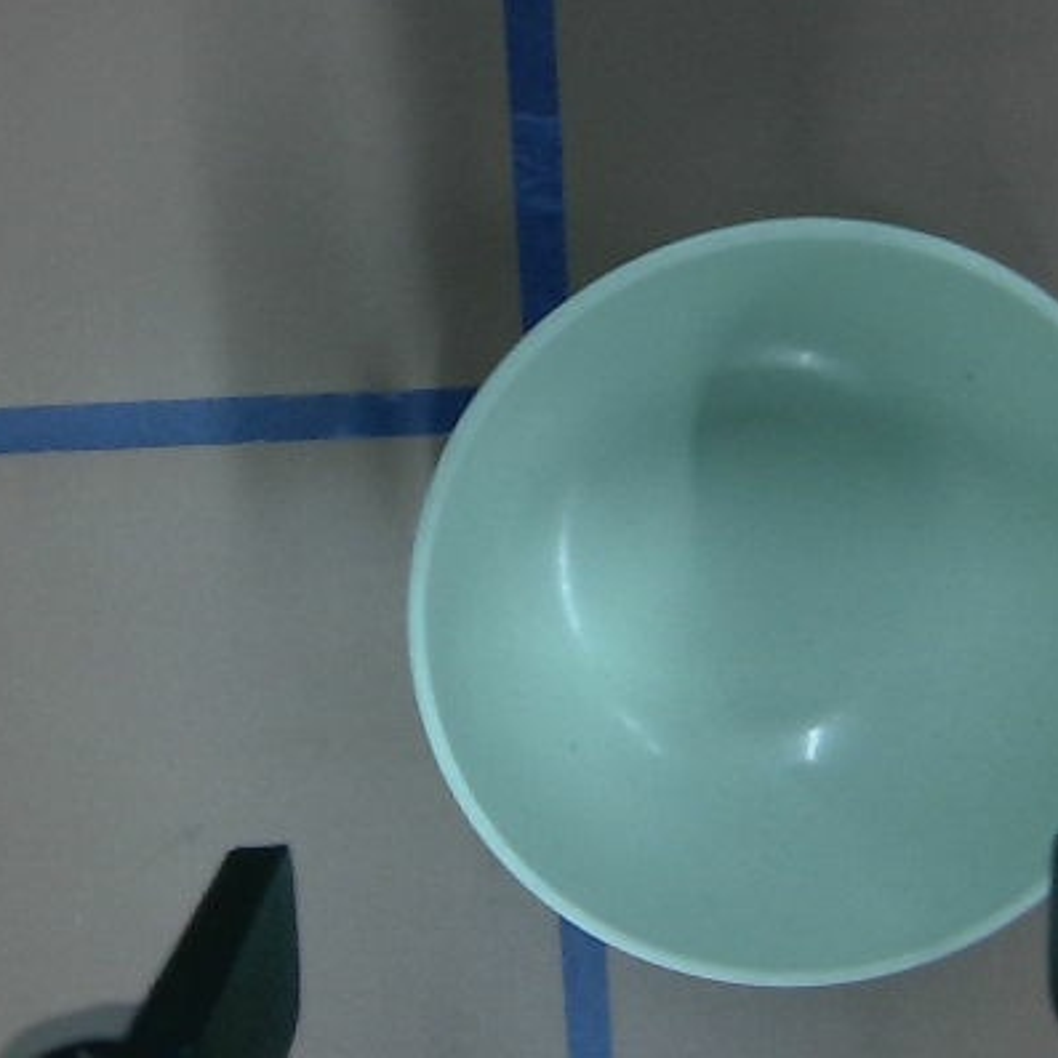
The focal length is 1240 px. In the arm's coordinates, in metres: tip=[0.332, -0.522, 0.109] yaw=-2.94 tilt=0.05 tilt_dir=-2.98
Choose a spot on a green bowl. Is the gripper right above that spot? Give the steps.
Green bowl: at (803, 592)
Spot straight below the gripper: (612, 651)
Gap right in the picture ≈ 0.040 m
Gap up in the picture ≈ 0.010 m
Picture right, in the arm's axes = (cos(yaw), sin(yaw)) = (cos(-2.94), sin(-2.94)) = (-0.980, -0.200)
Picture up, in the arm's axes = (-sin(yaw), cos(yaw)) = (0.200, -0.980)
Move = gap right × picture right + gap up × picture up = 0.040 × (-0.980, -0.200) + 0.010 × (0.200, -0.980) = (-0.037, -0.018) m
Target = tip + move = (0.332, -0.522) + (-0.037, -0.018) = (0.295, -0.540) m
Distance to move = √((-0.037)² + (-0.018)²) = 0.041 m
Lined up (within 0.02 m)? 0.041 ≥ 0.02, so no
